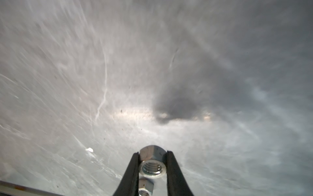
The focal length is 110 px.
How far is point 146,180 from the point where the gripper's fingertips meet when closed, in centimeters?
9.1

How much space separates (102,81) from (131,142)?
0.265 ft

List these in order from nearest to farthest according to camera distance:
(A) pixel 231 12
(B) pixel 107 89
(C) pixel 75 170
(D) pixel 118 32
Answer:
1. (A) pixel 231 12
2. (D) pixel 118 32
3. (B) pixel 107 89
4. (C) pixel 75 170

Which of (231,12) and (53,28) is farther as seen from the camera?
(53,28)

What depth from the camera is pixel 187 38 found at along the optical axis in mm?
95

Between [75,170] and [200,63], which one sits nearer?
[200,63]

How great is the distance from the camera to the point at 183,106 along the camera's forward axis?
0.115m

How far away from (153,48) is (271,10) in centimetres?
9.0

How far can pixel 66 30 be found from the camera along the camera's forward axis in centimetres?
11.4

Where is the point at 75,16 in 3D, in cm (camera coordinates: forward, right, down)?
(10.7, -7.6, -7.2)

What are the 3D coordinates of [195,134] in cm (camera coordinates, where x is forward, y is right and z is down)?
(12.3, 4.8, 4.1)

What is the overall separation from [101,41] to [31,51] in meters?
0.095

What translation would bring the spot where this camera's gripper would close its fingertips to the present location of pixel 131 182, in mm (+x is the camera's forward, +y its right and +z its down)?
(-31, -11, -3)

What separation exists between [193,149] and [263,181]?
0.280 feet

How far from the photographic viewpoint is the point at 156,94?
0.117 m

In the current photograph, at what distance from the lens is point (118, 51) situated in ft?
0.362

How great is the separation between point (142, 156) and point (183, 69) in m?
0.080

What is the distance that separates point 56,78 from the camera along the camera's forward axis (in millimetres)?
135

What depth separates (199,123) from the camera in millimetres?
118

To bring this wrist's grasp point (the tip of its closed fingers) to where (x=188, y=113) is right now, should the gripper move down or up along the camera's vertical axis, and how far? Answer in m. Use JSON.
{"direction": "up", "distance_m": 0.032}

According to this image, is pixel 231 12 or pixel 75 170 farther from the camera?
pixel 75 170

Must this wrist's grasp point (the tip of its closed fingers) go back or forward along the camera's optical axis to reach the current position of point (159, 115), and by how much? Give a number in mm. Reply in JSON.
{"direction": "forward", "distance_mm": 30}

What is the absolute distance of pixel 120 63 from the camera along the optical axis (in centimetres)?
11.4

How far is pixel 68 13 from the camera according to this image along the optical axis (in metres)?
0.108

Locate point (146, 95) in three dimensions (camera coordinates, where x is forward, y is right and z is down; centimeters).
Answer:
(11.9, -0.7, 0.0)

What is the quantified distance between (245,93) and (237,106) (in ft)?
0.043

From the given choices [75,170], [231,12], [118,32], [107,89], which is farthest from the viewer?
[75,170]
